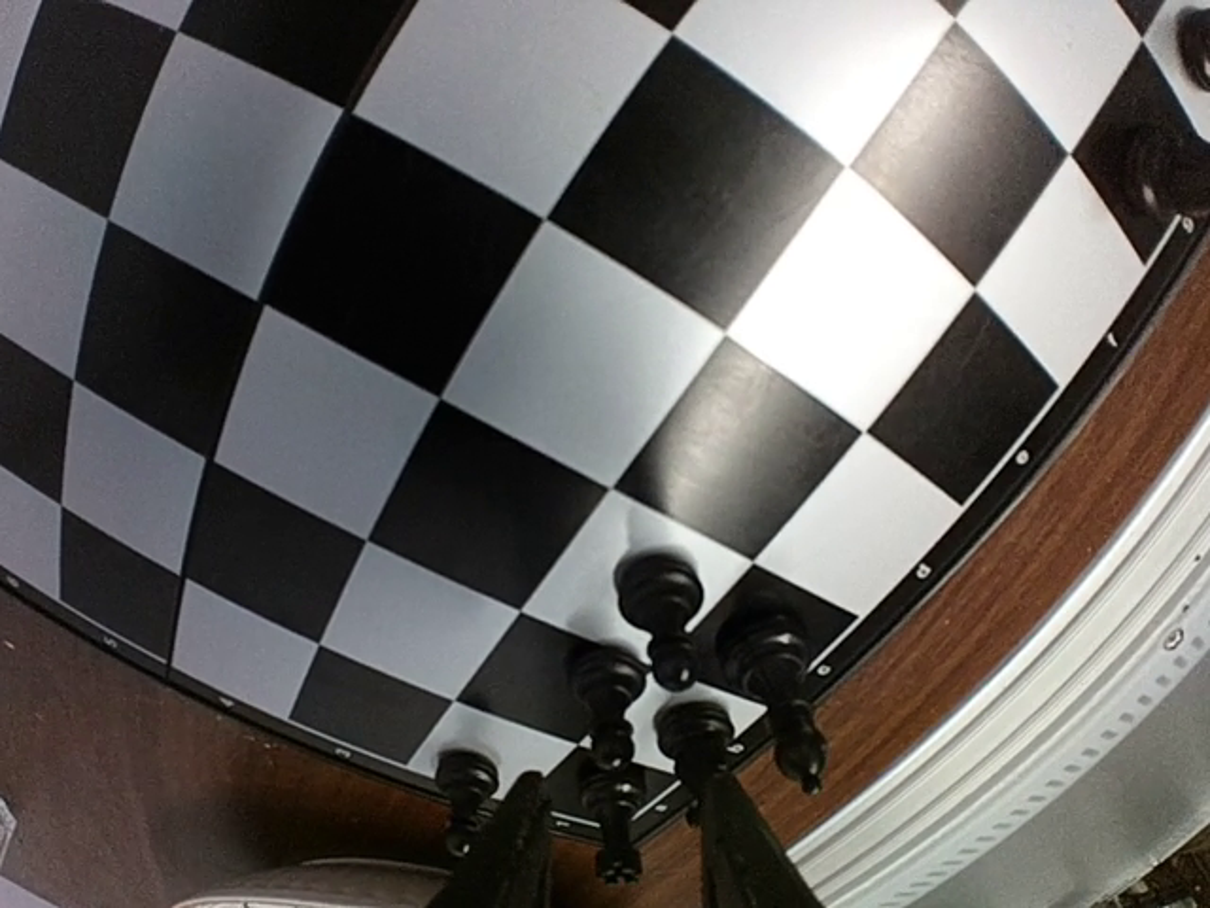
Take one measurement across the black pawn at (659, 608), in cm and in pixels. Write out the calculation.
Real size ≈ 2.3 cm
Edges: (659, 555), (659, 683)
Size in the image = 683 - 555 = 128 px
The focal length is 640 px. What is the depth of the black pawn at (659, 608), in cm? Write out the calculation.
Distance from the camera = focal length · real size / size in the image = 640 · 2.3 / 128 = 11.5 cm
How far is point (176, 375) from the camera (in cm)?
8.7
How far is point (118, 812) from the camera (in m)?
0.183
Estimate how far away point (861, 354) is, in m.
0.097
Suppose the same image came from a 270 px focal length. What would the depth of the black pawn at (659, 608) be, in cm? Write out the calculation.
Distance from the camera = focal length · real size / size in the image = 270 · 2.3 / 128 = 4.9 cm
